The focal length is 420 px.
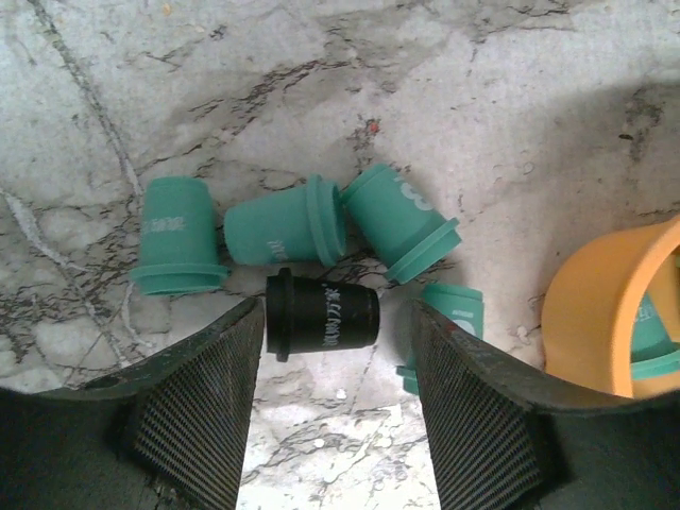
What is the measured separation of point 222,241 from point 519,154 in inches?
5.41

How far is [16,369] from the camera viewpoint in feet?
0.583

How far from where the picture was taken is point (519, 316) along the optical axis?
187 mm

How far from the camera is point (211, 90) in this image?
18.0 cm

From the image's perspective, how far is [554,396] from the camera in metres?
0.066

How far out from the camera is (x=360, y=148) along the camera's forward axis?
0.600 ft

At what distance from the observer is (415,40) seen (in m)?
0.183

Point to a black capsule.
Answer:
(322, 313)

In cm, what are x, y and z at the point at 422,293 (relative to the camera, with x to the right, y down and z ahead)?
(3.4, 1.5, 17.2)

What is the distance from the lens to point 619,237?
158 millimetres

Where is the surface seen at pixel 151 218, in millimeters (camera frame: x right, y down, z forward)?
(-70, -14, 153)

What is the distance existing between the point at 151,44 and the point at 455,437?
191 millimetres

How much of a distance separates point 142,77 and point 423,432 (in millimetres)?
199

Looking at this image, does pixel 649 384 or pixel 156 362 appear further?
pixel 649 384

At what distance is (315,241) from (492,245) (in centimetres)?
8.5

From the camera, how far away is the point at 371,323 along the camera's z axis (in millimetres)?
158

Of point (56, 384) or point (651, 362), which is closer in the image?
point (651, 362)

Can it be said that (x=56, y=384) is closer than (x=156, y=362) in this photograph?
No
